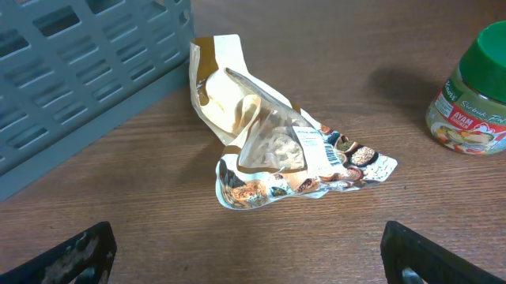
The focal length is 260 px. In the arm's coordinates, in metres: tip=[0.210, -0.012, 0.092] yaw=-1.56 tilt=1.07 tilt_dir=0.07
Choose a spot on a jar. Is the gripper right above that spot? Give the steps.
Jar: at (474, 102)
Where the gripper would land: (265, 279)
Error right in the image ~ 0.156 m
Error up in the image ~ 0.104 m
Image right, in the arm's axes = (cos(yaw), sin(yaw)) = (cos(-1.56), sin(-1.56)) = (0.011, -1.000)
Image up, in the arm's axes = (-sin(yaw), cos(yaw)) = (1.000, 0.011)
Move = error right * image right + error up * image up = 0.156 * (0.011, -1.000) + 0.104 * (1.000, 0.011) = (0.106, -0.155) m
New position = tip + move = (0.210, -0.012) + (0.106, -0.155) = (0.316, -0.167) m
Length of the move = sqrt(0.106**2 + (-0.155)**2) = 0.188 m
Lined up (within 0.02 m)? 0.188 >= 0.02, so no
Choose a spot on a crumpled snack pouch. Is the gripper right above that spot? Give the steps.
Crumpled snack pouch: at (276, 150)
Where the gripper would land: (265, 279)
Error right in the image ~ 0.012 m
Error up in the image ~ 0.072 m
Image right, in the arm's axes = (cos(yaw), sin(yaw)) = (cos(-1.56), sin(-1.56)) = (0.011, -1.000)
Image up, in the arm's axes = (-sin(yaw), cos(yaw)) = (1.000, 0.011)
Move = error right * image right + error up * image up = 0.012 * (0.011, -1.000) + 0.072 * (1.000, 0.011) = (0.072, -0.011) m
New position = tip + move = (0.210, -0.012) + (0.072, -0.011) = (0.282, -0.023) m
Length of the move = sqrt(0.072**2 + (-0.011)**2) = 0.073 m
Lined up (within 0.02 m)? 0.073 >= 0.02, so no
